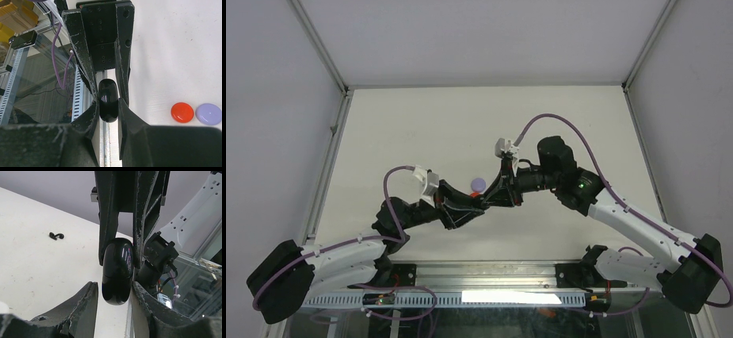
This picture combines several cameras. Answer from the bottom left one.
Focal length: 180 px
| the black glossy charging case at (116, 267) z-depth | 11.6 centimeters |
| nearest to cam (point (177, 181)|point (144, 317)) | point (144, 317) |
| farthest of point (17, 210) and point (94, 194) | point (17, 210) |
| 3D dist point (43, 333) to the black glossy charging case at (116, 267) | 7.5 centimeters |
| measured depth of point (87, 332) | 10.2 centimeters |
| distant one of point (6, 255), point (43, 333) | point (6, 255) |
| 3D distance between point (17, 210) and point (177, 181) | 58.7 centimeters |
